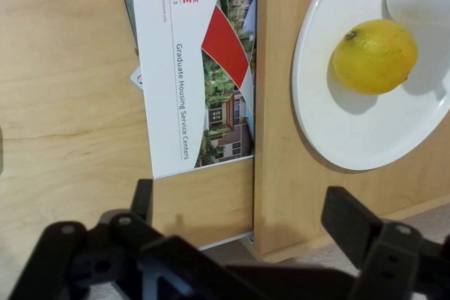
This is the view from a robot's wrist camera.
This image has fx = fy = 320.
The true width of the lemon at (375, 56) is 7.0 centimetres.
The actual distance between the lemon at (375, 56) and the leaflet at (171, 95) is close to 19.6 centimetres.
